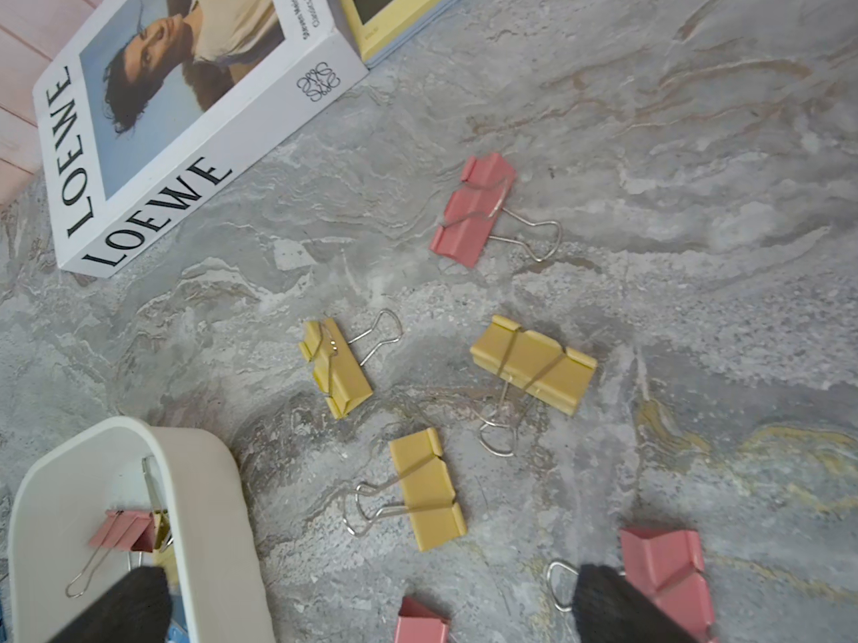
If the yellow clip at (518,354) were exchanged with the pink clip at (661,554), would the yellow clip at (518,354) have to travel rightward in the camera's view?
yes
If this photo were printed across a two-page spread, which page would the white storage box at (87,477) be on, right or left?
left
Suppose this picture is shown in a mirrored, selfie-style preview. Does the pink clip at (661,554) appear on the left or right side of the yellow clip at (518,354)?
left
